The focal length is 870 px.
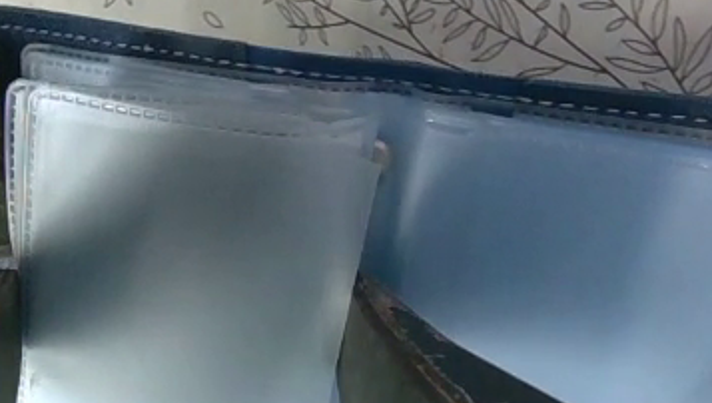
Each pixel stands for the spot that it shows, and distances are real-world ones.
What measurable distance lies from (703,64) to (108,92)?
0.103m

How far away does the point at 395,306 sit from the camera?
127mm

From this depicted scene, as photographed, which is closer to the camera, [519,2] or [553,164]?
[553,164]

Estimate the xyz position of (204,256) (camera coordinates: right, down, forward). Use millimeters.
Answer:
(-24, 9, 132)

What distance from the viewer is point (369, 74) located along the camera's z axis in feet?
0.456

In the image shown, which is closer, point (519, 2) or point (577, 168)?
point (577, 168)

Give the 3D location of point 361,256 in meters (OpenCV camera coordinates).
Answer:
(0.000, 0.009, 0.144)

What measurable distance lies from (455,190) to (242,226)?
34mm

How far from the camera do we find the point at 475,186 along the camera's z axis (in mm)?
140

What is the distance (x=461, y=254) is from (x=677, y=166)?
0.034m

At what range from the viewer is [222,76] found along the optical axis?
13.9 cm

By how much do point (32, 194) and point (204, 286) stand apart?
3.1 centimetres

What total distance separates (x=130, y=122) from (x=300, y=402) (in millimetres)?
55

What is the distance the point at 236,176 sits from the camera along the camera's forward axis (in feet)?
0.421

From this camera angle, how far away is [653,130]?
14.0 centimetres

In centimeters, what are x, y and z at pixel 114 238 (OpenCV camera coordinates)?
(-3.8, 0.6, 13.0)

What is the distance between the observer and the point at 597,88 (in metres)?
0.139

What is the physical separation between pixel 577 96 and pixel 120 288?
76 millimetres

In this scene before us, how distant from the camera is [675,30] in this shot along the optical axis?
16.4 centimetres

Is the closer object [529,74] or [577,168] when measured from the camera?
[577,168]

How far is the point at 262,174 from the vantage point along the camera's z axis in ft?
0.423
